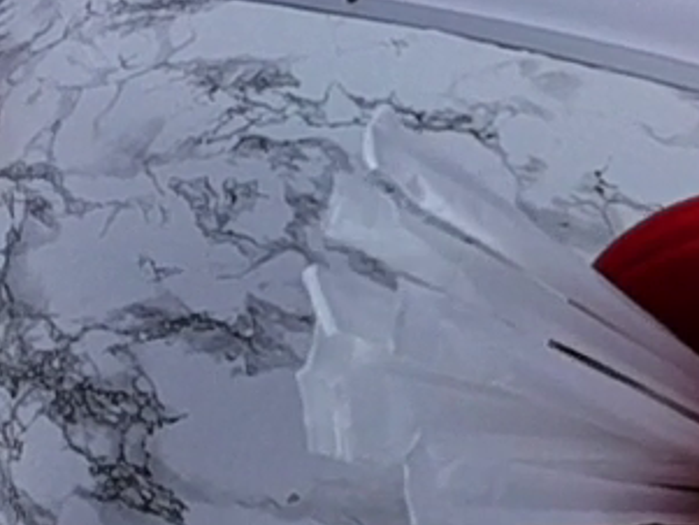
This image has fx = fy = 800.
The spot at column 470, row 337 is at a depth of 0.140 m.
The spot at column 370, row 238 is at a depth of 0.144 m.
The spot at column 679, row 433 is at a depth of 0.180 m.
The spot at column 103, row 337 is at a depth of 0.438 m.
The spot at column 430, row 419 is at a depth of 0.130 m.
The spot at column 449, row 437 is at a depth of 0.130 m.
